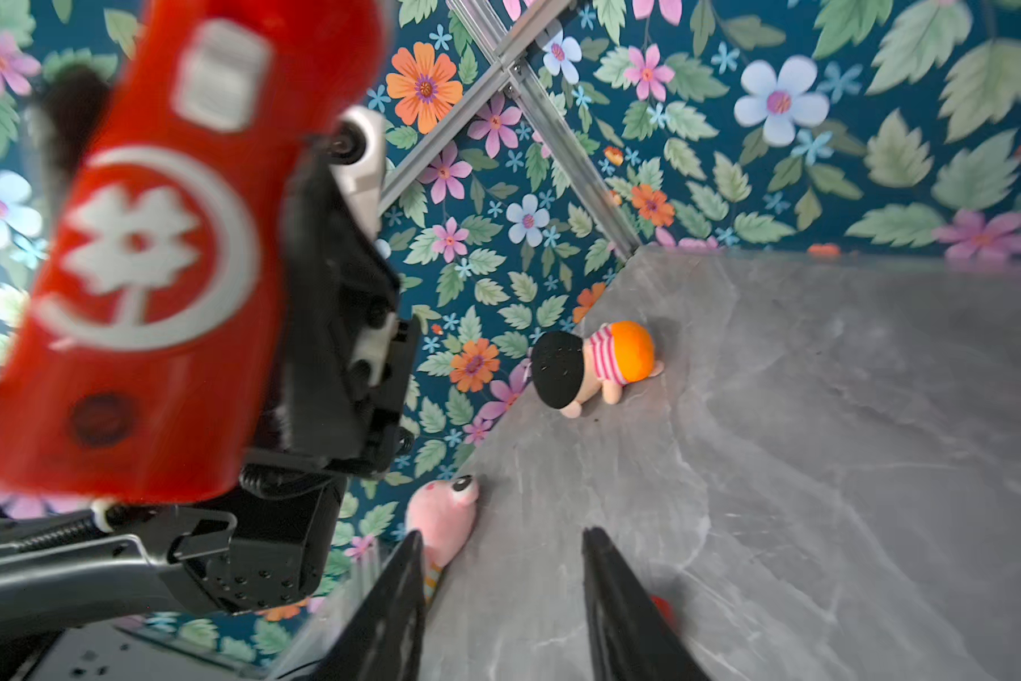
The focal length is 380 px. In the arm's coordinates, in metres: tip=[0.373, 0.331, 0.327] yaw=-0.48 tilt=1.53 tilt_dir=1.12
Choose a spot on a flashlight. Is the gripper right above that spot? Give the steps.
Flashlight: at (156, 264)
Where the gripper would land: (496, 549)
Gap right in the picture ≈ -0.001 m
Gap up in the picture ≈ 0.003 m
Picture right, in the arm's axes = (cos(yaw), sin(yaw)) = (cos(-0.48), sin(-0.48)) = (0.887, -0.462)
Picture up, in the arm's axes = (-sin(yaw), cos(yaw)) = (0.462, 0.887)
Move = gap right × picture right + gap up × picture up = -0.001 × (0.887, -0.462) + 0.003 × (0.462, 0.887) = (0.000, 0.003) m
Target = tip + move = (0.373, 0.331) + (0.000, 0.003) = (0.373, 0.334) m
Distance to move = √(0.000² + 0.003²) = 0.003 m
Lined up (within 0.02 m)? 0.003 < 0.02, so yes
